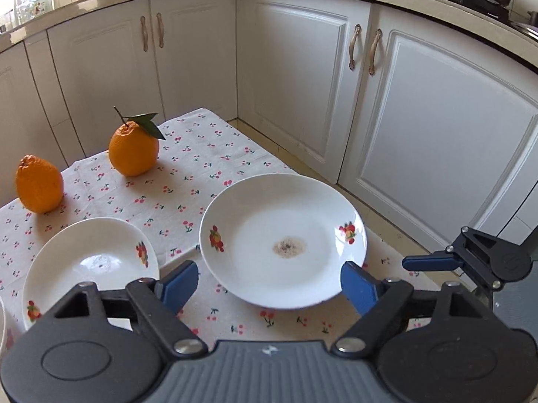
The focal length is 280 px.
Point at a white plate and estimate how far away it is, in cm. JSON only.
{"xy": [275, 241], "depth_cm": 31.5}
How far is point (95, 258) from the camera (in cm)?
28.3
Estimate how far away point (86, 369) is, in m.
0.044
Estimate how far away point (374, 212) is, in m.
0.959
